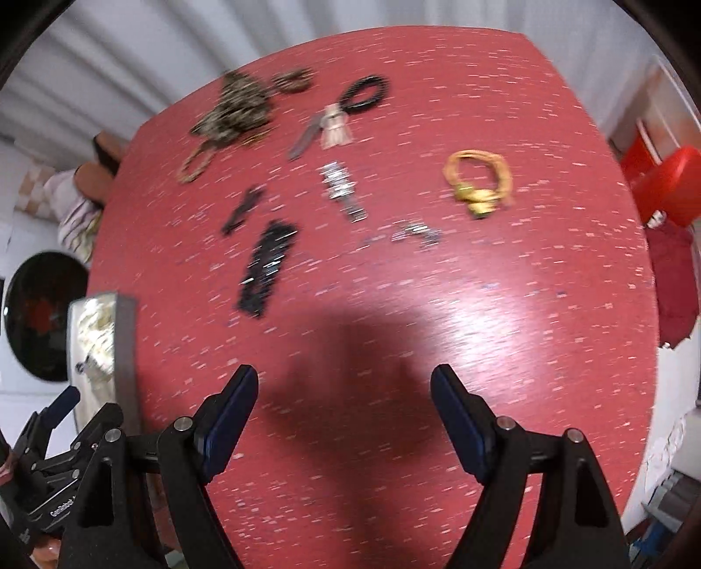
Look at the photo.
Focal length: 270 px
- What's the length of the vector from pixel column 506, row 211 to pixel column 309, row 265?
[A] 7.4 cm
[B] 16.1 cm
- B
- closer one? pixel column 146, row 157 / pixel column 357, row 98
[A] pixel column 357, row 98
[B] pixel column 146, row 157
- A
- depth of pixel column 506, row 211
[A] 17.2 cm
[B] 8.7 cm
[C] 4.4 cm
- A
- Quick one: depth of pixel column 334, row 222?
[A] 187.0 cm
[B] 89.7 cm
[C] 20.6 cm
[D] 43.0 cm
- C
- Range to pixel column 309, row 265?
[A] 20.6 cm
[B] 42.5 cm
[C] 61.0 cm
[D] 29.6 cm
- A
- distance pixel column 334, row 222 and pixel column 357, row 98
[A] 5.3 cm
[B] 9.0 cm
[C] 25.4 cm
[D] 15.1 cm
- D
